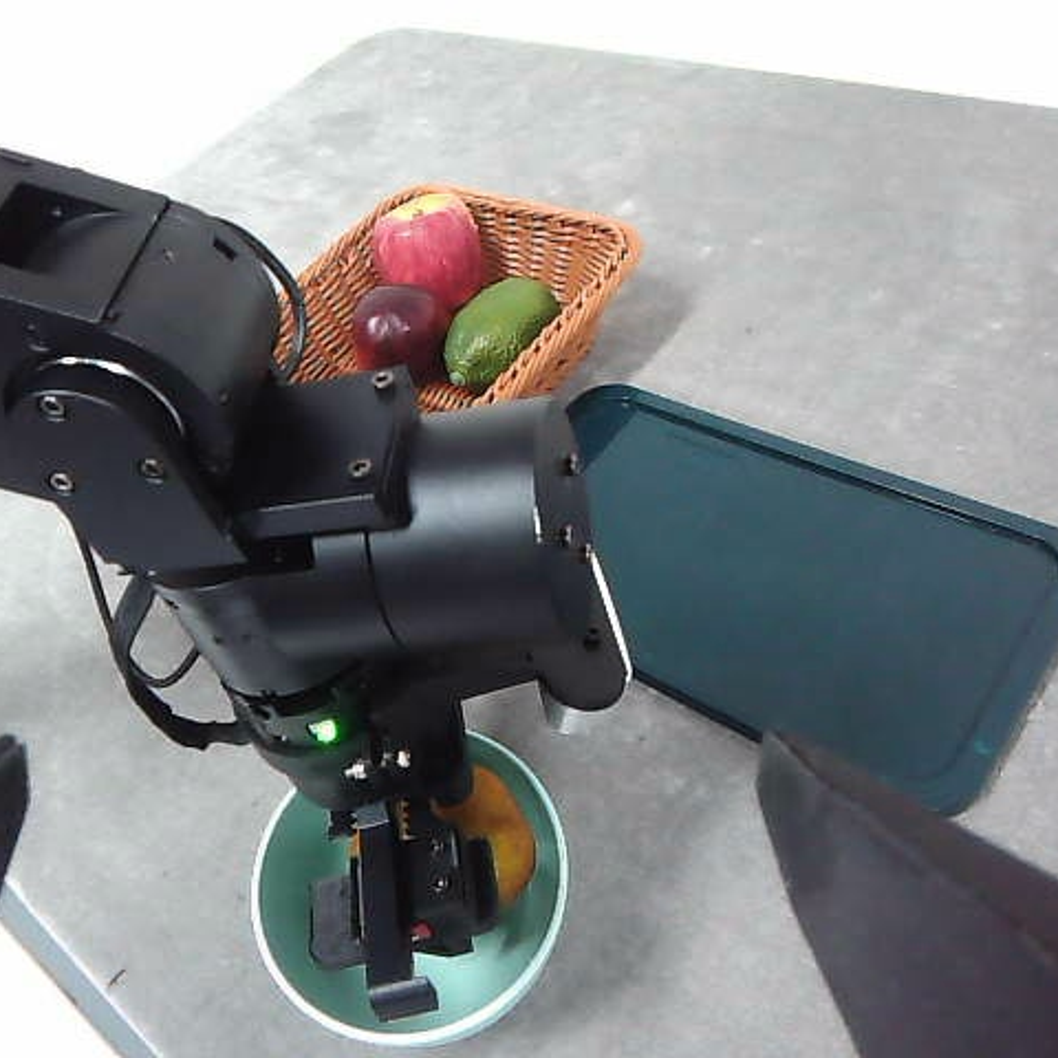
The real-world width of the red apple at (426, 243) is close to 0.066 m.
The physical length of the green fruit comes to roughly 0.072 m.
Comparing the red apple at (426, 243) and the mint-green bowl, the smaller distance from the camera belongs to the mint-green bowl.
